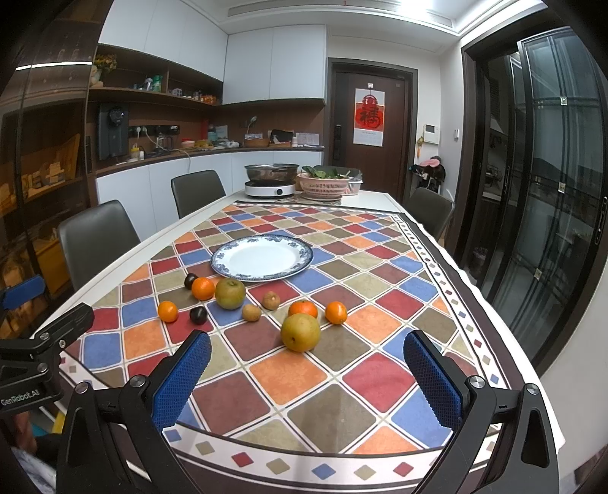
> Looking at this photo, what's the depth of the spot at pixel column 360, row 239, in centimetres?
63.1 centimetres
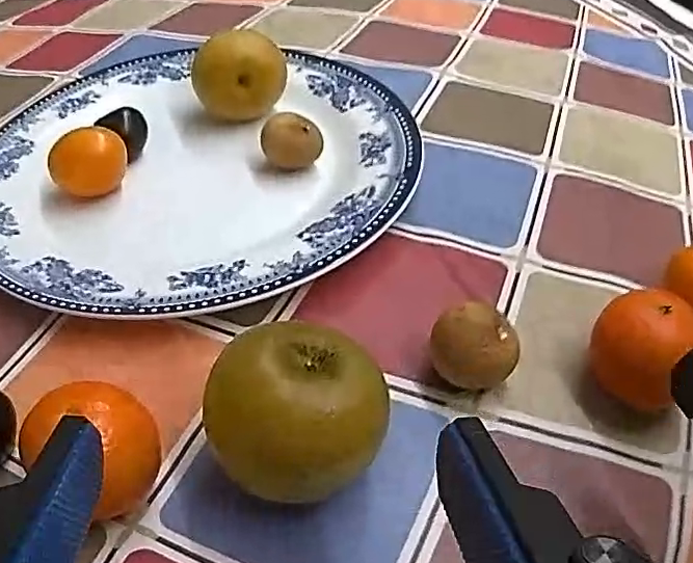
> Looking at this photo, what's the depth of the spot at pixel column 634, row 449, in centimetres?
18.6 centimetres
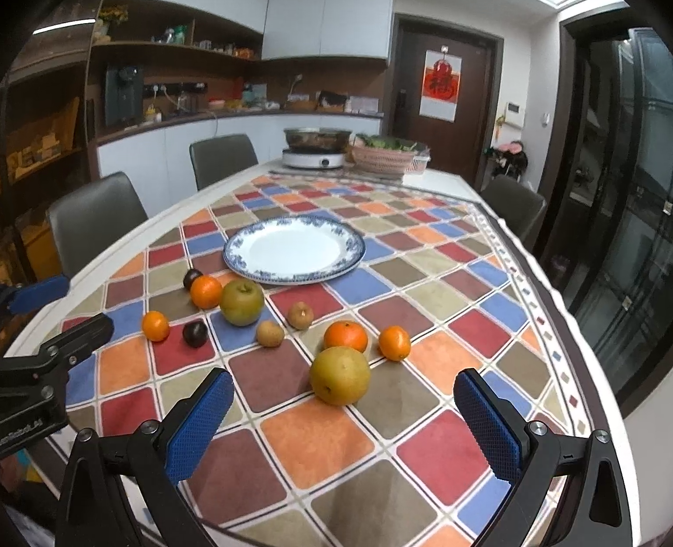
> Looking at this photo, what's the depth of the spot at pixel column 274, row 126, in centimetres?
193.6 centimetres
